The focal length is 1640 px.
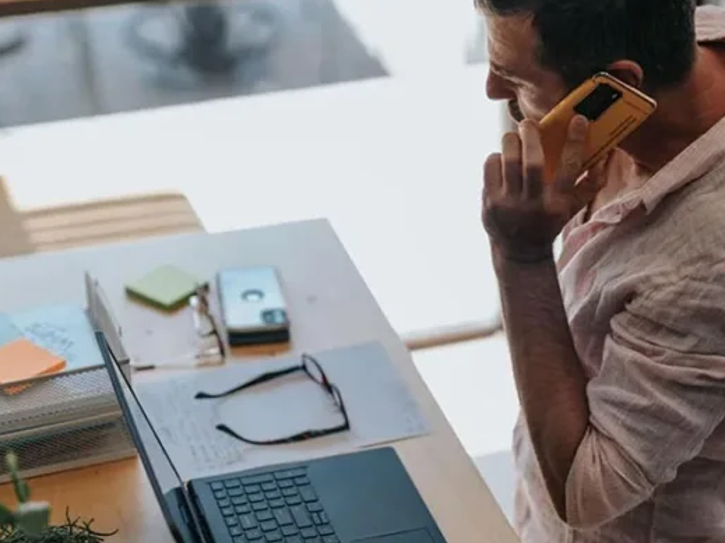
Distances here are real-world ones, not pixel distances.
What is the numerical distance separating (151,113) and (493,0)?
6.27ft

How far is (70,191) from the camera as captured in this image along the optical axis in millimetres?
3157

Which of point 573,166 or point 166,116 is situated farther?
point 166,116

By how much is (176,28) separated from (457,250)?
774 millimetres

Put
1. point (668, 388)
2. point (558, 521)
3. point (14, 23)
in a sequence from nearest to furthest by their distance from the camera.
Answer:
point (668, 388) < point (558, 521) < point (14, 23)

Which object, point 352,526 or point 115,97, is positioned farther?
point 115,97

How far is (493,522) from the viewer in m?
1.69

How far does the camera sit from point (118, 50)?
3355mm

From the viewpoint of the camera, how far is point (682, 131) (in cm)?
164

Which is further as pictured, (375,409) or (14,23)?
(14,23)

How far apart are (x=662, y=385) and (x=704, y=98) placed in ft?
1.01

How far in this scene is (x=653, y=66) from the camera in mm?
1586

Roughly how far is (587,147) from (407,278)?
6.59ft

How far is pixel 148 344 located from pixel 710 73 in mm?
758

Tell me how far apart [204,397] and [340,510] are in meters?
0.28

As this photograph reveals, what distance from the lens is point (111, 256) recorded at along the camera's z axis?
220 cm

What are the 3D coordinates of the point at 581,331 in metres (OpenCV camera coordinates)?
(0.23, 0.06, 1.69)

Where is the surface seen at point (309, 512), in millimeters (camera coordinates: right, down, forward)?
(-54, 247, 1688)

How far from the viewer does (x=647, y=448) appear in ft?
5.09

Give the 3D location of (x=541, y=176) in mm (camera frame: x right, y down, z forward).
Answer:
(175, -93, 1606)

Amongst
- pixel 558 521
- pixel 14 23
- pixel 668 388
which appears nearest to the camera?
pixel 668 388

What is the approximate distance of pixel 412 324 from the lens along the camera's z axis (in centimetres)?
359

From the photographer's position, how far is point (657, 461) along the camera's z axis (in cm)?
156
